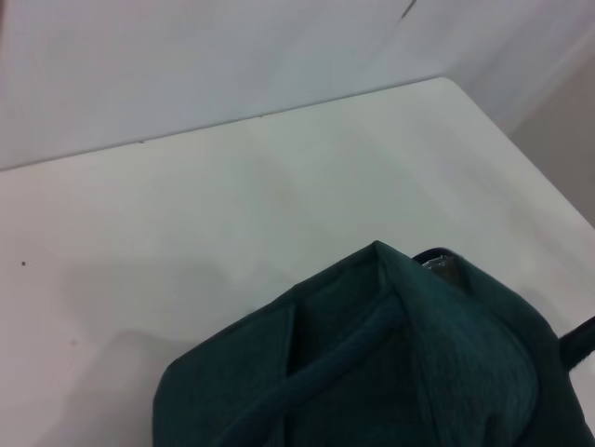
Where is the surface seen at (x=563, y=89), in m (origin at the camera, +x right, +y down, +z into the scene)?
(0.621, -0.311, 1.306)

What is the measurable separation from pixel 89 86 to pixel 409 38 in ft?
1.180

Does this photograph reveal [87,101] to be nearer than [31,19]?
No

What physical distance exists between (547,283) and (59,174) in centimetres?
48.4

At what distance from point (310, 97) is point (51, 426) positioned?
38.1 centimetres

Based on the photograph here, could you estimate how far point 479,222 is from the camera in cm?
60.6

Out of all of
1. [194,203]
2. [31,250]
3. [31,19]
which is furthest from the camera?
[194,203]

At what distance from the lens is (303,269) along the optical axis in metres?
0.445

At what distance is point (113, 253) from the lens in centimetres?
37.2

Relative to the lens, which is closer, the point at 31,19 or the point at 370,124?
the point at 31,19

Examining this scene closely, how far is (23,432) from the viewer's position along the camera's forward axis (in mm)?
288

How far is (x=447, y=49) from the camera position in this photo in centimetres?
68.6

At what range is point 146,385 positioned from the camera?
1.090 feet

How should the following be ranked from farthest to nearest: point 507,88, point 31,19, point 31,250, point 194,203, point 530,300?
1. point 507,88
2. point 530,300
3. point 194,203
4. point 31,250
5. point 31,19

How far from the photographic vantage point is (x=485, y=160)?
27.22 inches

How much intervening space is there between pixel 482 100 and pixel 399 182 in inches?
20.55

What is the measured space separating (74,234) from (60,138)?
6.4 centimetres

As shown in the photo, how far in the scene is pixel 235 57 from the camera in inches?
16.50

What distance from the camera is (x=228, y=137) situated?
1.608 feet

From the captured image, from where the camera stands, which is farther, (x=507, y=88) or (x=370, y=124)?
(x=507, y=88)

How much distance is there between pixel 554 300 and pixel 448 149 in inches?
7.96

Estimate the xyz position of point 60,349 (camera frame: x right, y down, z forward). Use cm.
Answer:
(-12.9, 6.9, 32.1)

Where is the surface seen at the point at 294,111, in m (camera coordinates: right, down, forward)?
(0.003, -0.113, 0.559)
